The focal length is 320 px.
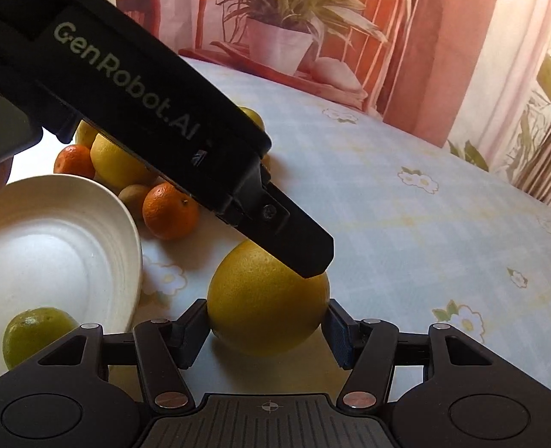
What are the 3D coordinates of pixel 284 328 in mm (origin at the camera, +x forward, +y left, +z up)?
(117, -3, -39)

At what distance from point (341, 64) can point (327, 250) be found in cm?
45.1

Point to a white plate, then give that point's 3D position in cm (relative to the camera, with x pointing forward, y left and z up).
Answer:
(67, 249), at (18.4, 14.1, -1.6)

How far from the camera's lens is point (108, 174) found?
0.211m

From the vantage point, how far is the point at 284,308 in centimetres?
11.6

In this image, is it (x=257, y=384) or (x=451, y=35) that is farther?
(x=451, y=35)

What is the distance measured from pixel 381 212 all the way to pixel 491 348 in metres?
0.142

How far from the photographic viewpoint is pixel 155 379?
0.063 metres

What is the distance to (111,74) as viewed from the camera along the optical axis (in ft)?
0.144

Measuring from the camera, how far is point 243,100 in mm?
376

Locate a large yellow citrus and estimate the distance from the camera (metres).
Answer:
(267, 301), 0.116 metres

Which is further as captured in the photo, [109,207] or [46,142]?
[46,142]

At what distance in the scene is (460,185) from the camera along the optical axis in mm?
310

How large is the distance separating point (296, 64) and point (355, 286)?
0.436 m

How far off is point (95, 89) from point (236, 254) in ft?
0.305

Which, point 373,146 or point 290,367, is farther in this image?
point 373,146

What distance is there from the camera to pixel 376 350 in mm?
78

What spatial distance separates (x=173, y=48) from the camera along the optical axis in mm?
628

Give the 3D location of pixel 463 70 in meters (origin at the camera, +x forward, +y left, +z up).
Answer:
(0.370, -0.276, 0.225)

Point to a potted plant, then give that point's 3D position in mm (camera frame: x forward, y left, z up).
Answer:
[281,17], at (464, -13, 353)
